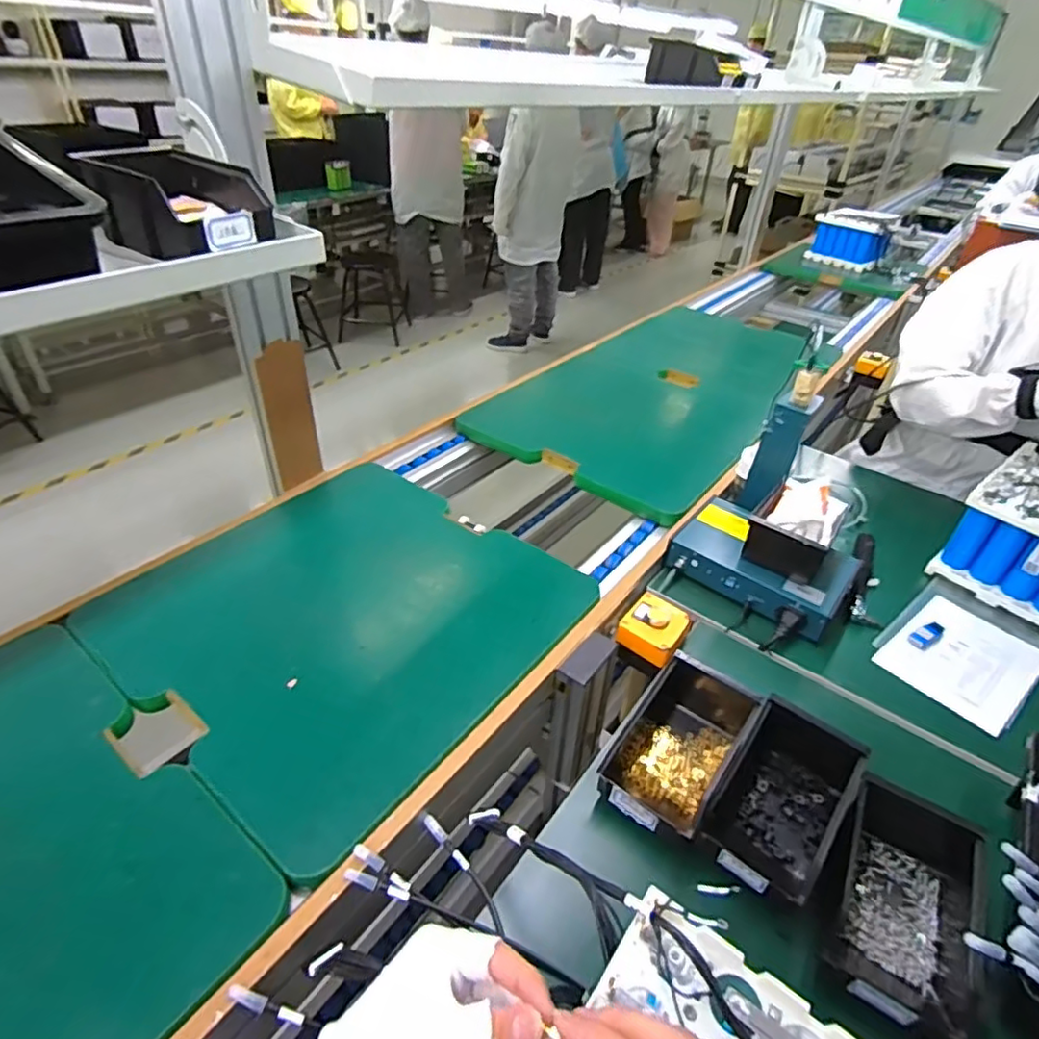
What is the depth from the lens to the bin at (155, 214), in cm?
61.5
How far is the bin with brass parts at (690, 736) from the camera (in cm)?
65.3
